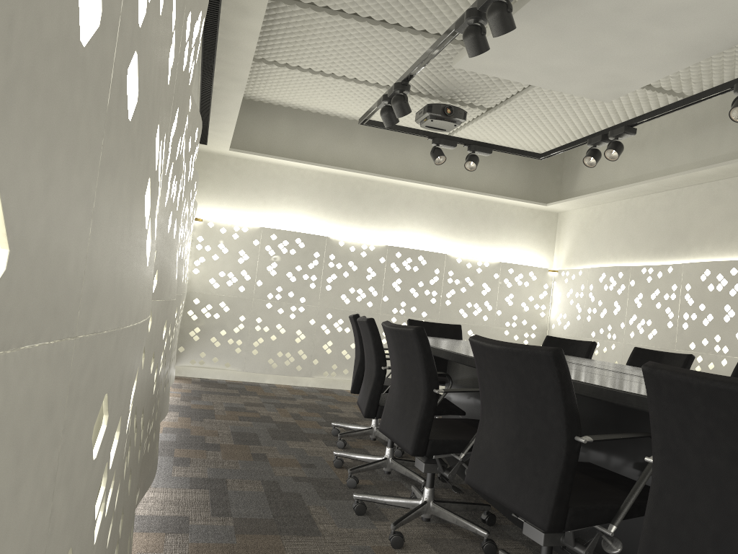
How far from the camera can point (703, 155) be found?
485cm

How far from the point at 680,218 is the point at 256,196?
3.59 m

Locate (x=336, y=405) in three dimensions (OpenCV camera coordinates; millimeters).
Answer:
(-260, 1019, 5064)

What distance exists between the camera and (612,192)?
5.48m

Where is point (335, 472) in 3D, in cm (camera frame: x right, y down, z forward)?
(-16, 93, 306)

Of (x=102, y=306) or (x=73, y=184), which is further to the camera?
(x=102, y=306)

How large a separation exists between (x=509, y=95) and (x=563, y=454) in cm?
372

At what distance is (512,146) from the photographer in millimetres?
6113

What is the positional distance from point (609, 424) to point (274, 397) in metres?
3.36

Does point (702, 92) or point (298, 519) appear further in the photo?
point (702, 92)

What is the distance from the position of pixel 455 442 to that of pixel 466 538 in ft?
1.32

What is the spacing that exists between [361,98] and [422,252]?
162 centimetres

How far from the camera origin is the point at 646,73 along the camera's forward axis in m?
3.26

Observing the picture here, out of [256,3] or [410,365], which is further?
[256,3]

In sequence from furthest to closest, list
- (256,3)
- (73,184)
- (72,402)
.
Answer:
(256,3) → (72,402) → (73,184)

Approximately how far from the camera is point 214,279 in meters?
5.62

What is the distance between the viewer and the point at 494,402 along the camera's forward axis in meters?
1.83

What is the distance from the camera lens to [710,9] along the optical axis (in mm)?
2574

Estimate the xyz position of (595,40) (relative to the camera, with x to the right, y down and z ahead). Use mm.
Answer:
(1054, -1097, 2971)

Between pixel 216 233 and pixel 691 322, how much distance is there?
12.8ft

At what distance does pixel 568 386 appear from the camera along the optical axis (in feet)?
5.13

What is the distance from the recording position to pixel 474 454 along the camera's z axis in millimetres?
1909

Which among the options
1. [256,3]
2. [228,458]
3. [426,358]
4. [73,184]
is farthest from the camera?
[228,458]
